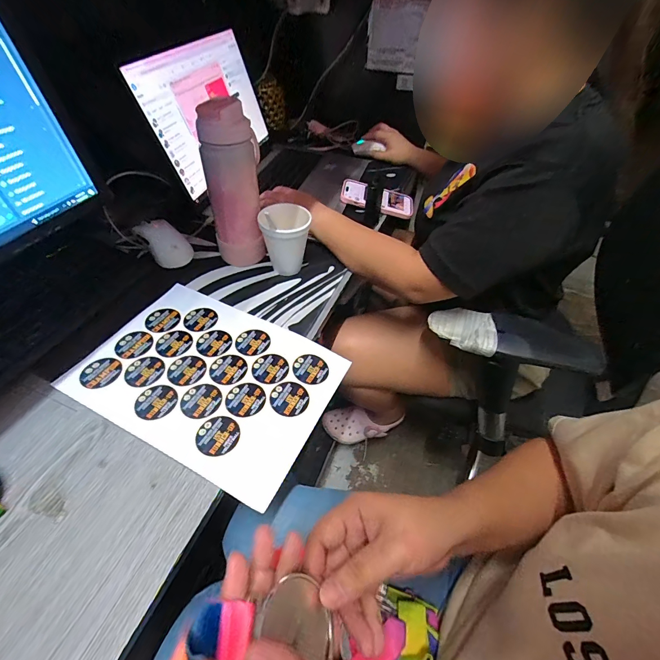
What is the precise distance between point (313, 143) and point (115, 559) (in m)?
0.93

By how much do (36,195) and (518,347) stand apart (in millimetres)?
687

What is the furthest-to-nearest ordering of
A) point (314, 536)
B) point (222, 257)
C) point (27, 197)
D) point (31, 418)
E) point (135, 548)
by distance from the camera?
1. point (222, 257)
2. point (27, 197)
3. point (31, 418)
4. point (135, 548)
5. point (314, 536)

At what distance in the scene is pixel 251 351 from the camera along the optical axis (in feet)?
1.53

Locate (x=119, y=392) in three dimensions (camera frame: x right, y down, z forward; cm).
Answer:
(-25.0, 7.4, 41.6)

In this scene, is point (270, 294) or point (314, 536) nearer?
point (314, 536)

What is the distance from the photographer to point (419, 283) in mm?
523

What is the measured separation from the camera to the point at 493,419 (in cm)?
69.8

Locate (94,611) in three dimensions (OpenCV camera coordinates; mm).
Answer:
(-193, 231, 289)

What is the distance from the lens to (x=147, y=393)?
1.368 ft

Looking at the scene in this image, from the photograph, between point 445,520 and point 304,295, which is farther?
point 304,295

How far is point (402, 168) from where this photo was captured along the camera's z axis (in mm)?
851

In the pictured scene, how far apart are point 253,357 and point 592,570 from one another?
0.37 m

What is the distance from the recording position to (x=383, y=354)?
0.69 meters

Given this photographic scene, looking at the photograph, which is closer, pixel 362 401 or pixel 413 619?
pixel 413 619

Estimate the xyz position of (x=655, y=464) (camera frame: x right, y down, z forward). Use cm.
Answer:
(20.8, 8.6, 22.5)

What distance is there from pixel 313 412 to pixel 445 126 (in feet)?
3.31

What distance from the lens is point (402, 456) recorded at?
3.557ft

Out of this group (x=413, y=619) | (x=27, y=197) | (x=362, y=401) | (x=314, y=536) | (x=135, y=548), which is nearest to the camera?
(x=314, y=536)

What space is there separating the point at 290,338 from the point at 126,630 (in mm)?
323

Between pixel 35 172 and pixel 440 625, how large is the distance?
0.71 m

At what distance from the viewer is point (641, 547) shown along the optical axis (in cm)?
20.5

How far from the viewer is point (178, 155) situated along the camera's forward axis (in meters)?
0.61
